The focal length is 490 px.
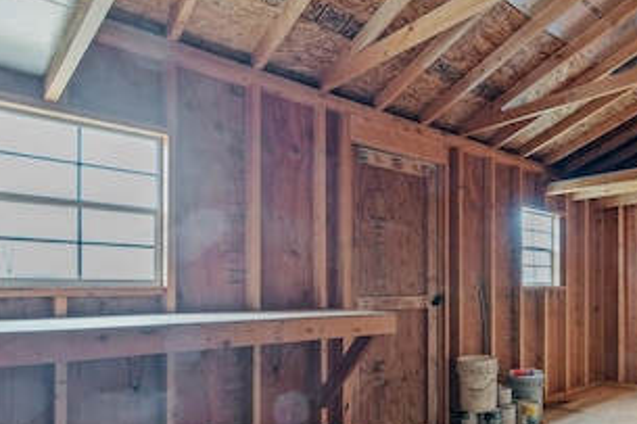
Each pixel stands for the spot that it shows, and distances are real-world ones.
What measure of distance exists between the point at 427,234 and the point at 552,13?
1939mm

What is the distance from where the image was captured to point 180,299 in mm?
3151

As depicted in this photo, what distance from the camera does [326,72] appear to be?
12.3 ft

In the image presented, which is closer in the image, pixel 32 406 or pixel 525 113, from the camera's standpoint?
pixel 32 406

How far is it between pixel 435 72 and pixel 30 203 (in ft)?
8.92

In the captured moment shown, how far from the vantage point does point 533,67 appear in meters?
3.97

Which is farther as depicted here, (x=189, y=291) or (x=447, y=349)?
(x=447, y=349)

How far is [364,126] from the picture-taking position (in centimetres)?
397

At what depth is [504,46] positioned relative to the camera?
3500 millimetres

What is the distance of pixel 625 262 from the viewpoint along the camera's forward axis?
5.61 meters

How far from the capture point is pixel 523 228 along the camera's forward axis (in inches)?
201

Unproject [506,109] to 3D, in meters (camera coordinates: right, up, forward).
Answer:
(1.68, 0.89, 4.23)

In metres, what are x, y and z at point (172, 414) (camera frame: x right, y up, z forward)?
(-0.80, -1.19, 2.99)

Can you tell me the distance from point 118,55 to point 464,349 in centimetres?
339

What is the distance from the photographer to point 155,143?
3.30 metres

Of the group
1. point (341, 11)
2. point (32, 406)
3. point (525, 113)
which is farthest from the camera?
point (525, 113)

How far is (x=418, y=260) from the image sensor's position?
13.7 ft

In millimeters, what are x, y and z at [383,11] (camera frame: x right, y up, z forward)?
(434, 1172, 3122)

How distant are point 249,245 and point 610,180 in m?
3.69

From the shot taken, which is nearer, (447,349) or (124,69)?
(124,69)

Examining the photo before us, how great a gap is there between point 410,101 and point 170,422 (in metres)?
2.92

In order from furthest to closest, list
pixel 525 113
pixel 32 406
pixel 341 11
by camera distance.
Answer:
1. pixel 525 113
2. pixel 341 11
3. pixel 32 406

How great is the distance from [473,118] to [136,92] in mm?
2700
